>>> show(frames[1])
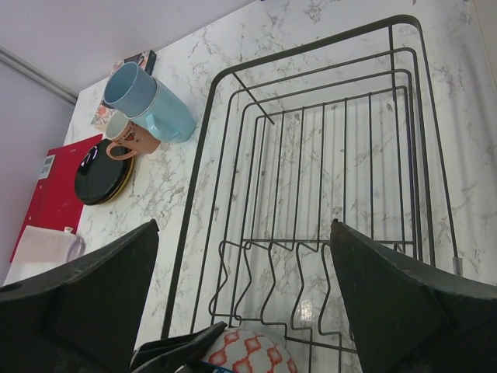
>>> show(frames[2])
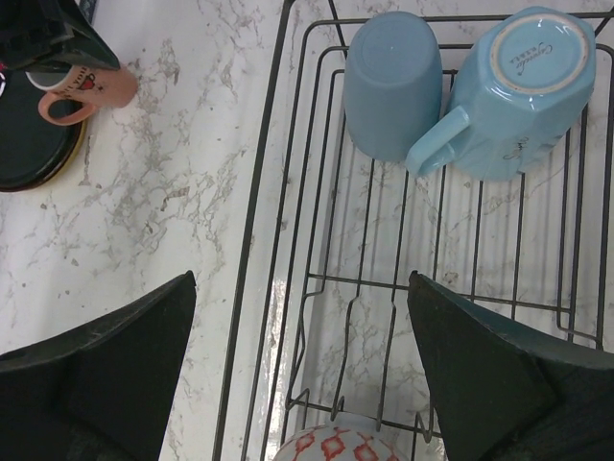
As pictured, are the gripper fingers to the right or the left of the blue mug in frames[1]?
right
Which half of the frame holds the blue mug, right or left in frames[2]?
right
